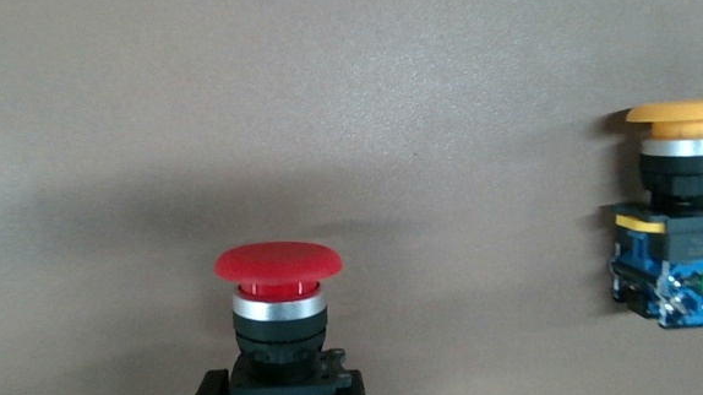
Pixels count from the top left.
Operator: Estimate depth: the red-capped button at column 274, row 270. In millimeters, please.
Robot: Estimated at 136 millimeters.
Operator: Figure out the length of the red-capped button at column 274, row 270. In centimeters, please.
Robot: 3.6 centimeters or so.
